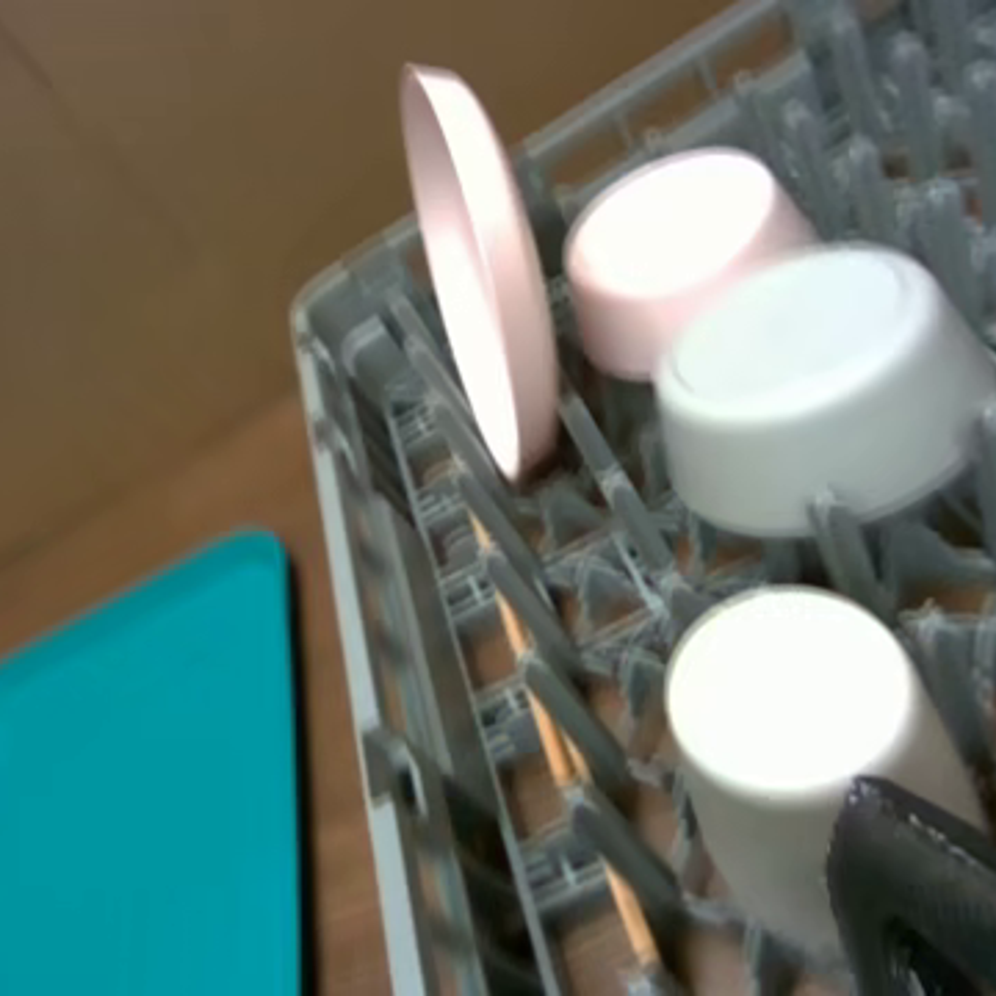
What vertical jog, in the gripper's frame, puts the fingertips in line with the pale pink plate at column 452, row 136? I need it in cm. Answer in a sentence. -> Move the gripper 5.4 centimeters up.
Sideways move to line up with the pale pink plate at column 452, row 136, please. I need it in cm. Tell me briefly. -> Best guess: 1.8 centimeters to the right.
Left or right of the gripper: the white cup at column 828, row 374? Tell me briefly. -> Right.
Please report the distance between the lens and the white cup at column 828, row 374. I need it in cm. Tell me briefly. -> Maybe 28.6 centimeters.
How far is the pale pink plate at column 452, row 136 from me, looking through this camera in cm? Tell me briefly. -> Approximately 32.9 centimeters.
